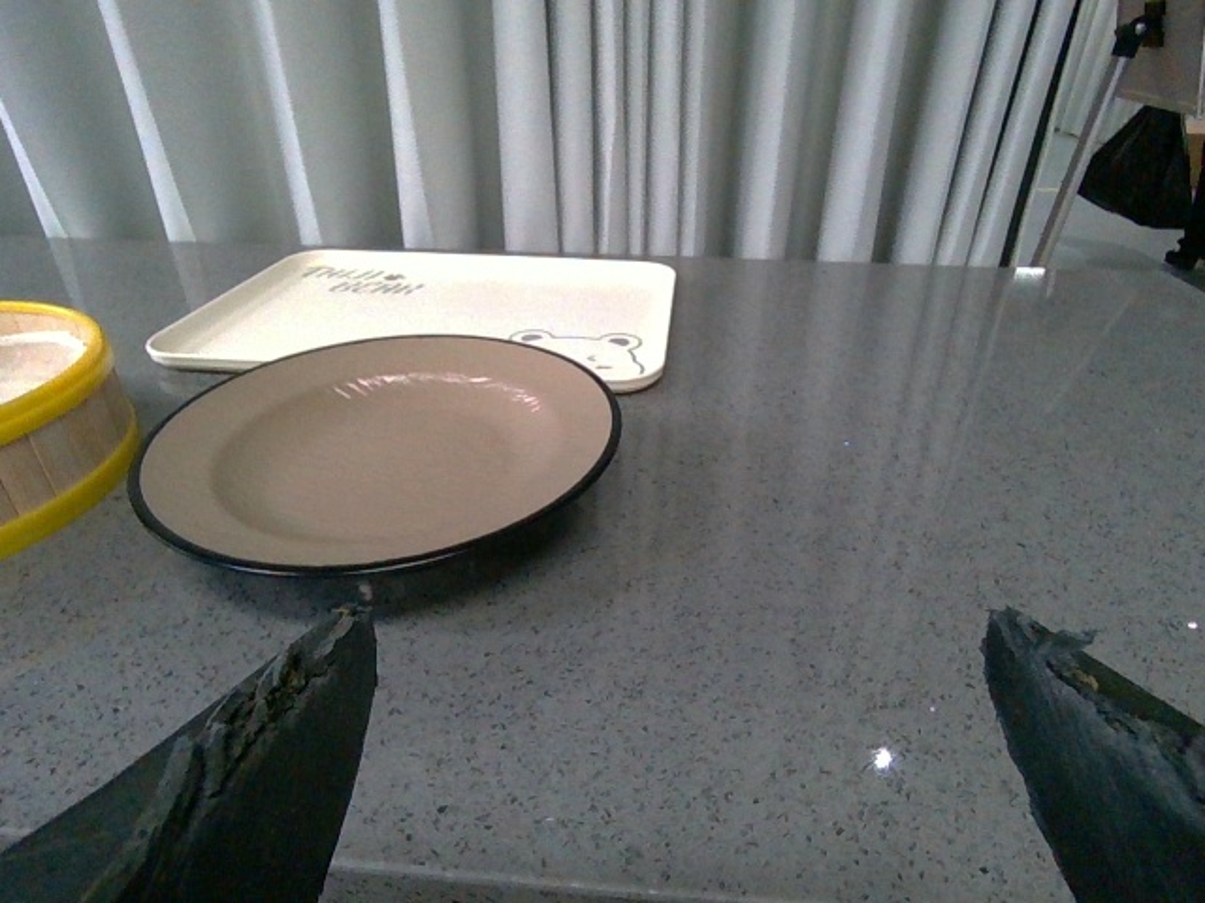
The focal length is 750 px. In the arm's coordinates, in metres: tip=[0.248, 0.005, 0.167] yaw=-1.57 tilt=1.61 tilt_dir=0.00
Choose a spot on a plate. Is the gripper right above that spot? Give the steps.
Plate: pixel (369, 456)
Going straight down, the gripper lands: below the image
Gap right in the image ≈ -0.135 m
Gap up in the image ≈ 0.270 m
Image right, in the arm's axes = (cos(yaw), sin(yaw)) = (cos(-1.57), sin(-1.57)) = (0.001, -1.000)
Image up, in the arm's axes = (-sin(yaw), cos(yaw)) = (1.000, 0.001)
Move = gap right · image right + gap up · image up = -0.135 · (0.001, -1.000) + 0.270 · (1.000, 0.001) = (0.270, 0.135) m
Goal = tip + move = (0.248, 0.005) + (0.270, 0.135) = (0.518, 0.140) m
Distance to move = √(0.270² + 0.135²) = 0.302 m
Lined up (within 0.02 m)? 0.302 ≥ 0.02, so no
